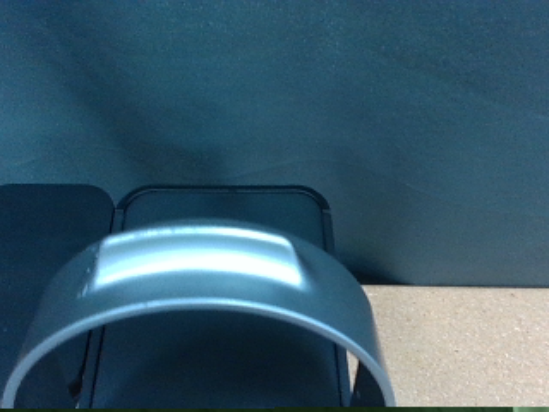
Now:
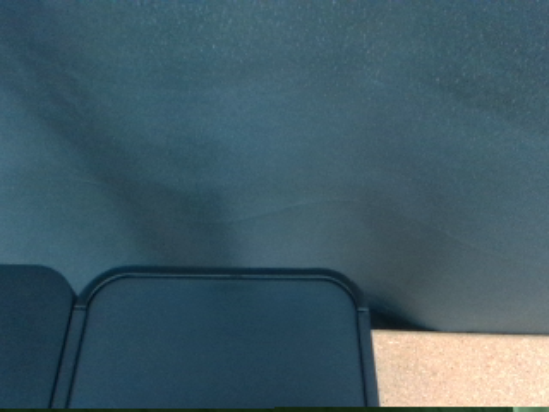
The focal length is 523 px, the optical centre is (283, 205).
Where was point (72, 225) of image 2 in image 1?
hidden
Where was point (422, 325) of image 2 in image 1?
[399, 280]
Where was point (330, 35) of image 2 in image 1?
[298, 13]
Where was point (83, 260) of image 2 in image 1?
hidden
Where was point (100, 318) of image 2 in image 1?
[132, 217]
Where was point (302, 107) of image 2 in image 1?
[281, 73]
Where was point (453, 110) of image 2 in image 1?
[398, 72]
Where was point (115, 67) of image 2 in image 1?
[136, 42]
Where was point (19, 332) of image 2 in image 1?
[74, 227]
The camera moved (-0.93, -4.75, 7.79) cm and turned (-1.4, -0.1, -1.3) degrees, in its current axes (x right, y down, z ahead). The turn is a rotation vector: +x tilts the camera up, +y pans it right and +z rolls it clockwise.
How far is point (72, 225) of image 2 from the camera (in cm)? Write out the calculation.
Same point in image 1: hidden, so can't triangulate
Depth ≈ 42.5 cm
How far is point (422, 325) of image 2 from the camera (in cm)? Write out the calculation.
Same point in image 1: (399, 280)
Lens distortion: small
With the camera's turn undone = (399, 280) rotated by (1.4, 0.1, 1.3) degrees = (398, 270)
Shift in y = 270 - 325 = -55 px
Pixels from centre = 270 - 205 = 65 px
Depth = (focal length · move down - pixels from centre · move ahead) / shift = (523 · (-4.75) - 65 · 7.79) / (-55) = (-2484.25 - 506.35) / (-55) = -2990.6 / (-55) = 54.4 cm
